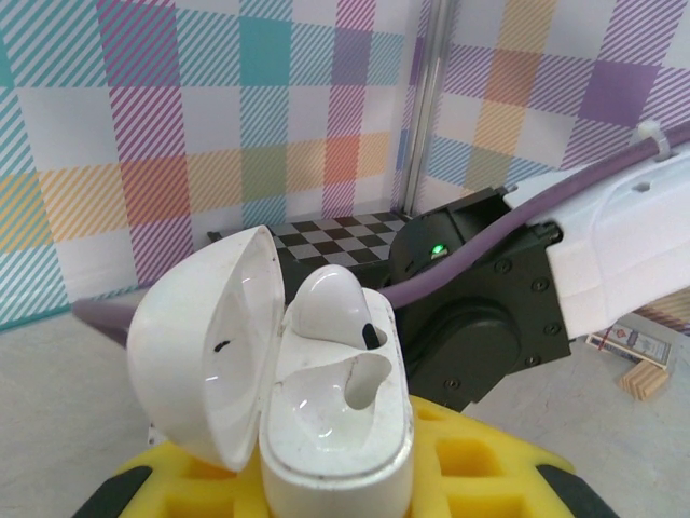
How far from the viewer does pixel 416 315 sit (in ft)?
0.537

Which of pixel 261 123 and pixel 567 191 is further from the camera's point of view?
pixel 261 123

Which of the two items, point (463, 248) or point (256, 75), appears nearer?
point (463, 248)

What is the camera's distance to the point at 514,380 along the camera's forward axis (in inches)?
19.12

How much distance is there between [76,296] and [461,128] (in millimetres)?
737

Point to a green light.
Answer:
[437,251]

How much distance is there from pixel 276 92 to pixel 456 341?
58.1cm

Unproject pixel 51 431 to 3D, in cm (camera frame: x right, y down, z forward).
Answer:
(-25.4, 15.1, 37.0)

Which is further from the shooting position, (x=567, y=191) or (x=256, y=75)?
(x=256, y=75)

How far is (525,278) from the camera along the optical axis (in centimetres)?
15.3

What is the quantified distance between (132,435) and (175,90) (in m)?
0.407

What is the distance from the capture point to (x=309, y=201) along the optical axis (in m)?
0.781

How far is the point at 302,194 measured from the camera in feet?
2.499

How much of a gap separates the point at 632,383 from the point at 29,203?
71.7 cm

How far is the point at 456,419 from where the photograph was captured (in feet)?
0.242

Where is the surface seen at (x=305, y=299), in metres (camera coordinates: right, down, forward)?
(-0.006, 0.007, 0.072)

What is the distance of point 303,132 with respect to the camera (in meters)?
0.709

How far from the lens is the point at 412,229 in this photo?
20.7 centimetres
